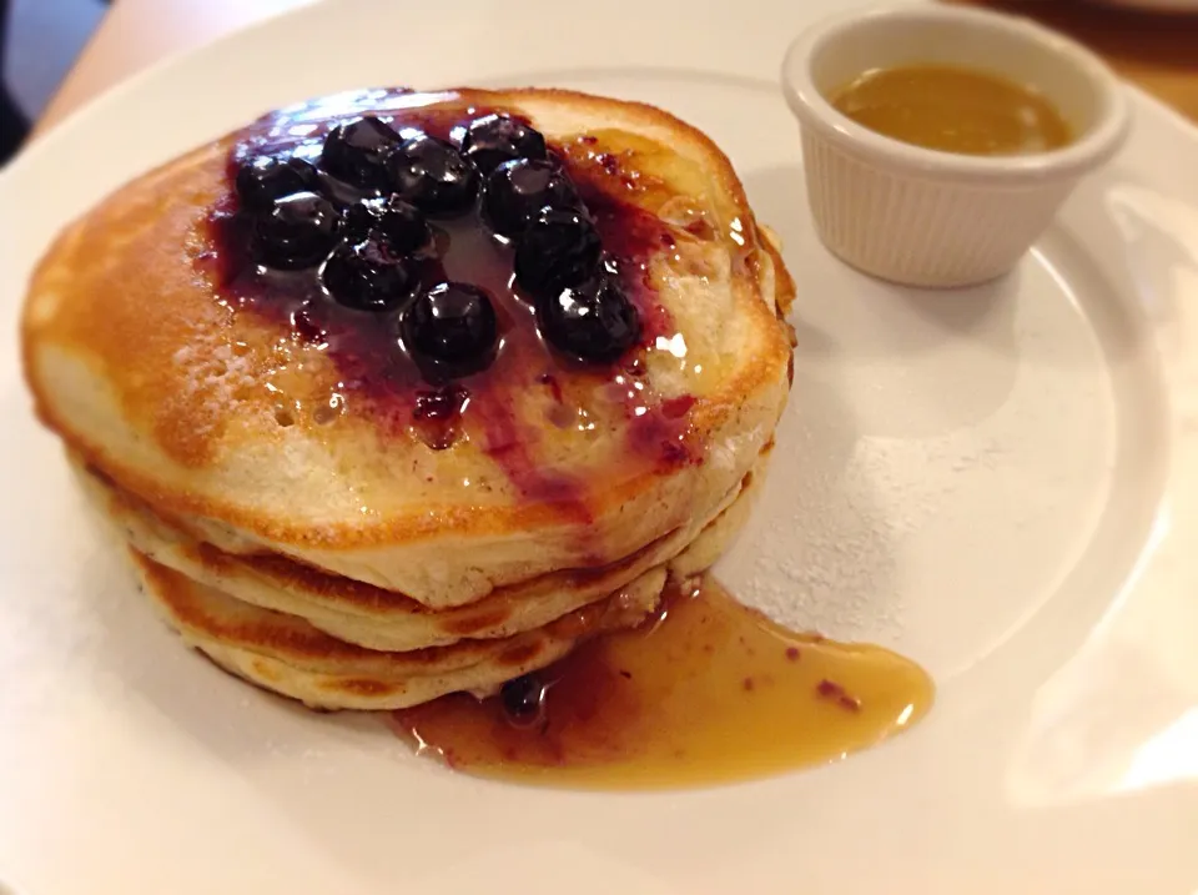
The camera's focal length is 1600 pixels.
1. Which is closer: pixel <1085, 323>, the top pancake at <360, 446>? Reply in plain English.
The top pancake at <360, 446> sits closer.
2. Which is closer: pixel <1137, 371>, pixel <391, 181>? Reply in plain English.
Pixel <391, 181> sits closer.
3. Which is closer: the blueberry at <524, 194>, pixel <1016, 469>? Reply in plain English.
The blueberry at <524, 194> sits closer.
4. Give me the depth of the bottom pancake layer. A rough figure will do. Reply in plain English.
Approximately 24 centimeters.
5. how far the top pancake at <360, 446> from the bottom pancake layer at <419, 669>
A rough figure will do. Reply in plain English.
Estimated: 4 centimeters.
